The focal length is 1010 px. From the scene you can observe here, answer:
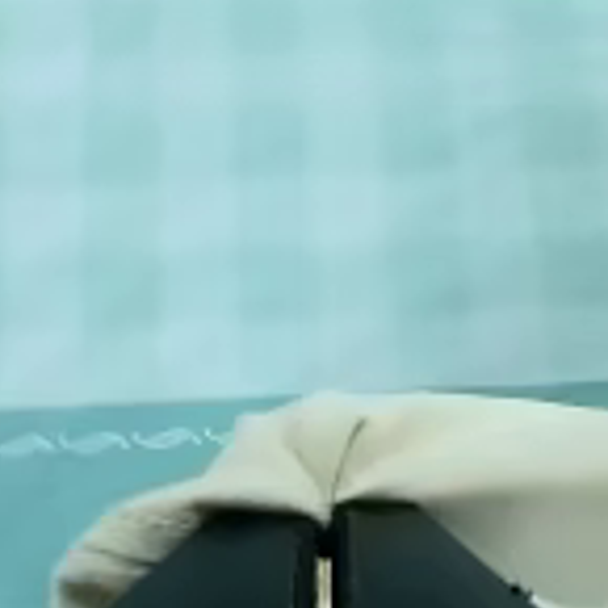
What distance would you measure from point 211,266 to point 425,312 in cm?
11.0

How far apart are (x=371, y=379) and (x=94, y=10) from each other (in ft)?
0.81

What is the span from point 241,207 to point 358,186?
0.06 meters

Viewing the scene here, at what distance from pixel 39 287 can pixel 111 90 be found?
0.11 m

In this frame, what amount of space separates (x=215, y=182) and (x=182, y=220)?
2.7cm

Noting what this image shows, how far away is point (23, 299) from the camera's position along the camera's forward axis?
0.50m

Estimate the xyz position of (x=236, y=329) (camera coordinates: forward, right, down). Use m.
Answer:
(0.500, -0.033, 0.013)

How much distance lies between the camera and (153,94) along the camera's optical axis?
535 millimetres

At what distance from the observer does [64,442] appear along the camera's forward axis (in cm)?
48.5

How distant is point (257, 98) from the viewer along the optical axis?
53.5cm

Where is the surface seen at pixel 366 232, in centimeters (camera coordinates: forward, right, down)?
(51.6, 3.2, -3.6)

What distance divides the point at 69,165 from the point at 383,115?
0.17 m

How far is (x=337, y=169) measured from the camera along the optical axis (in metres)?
0.53

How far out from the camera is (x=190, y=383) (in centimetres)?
49.3

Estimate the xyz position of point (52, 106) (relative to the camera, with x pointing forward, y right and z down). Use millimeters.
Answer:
(533, -131, -103)

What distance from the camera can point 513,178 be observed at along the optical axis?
1.725ft

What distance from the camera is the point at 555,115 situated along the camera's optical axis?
21.11 inches

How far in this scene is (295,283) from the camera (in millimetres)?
508
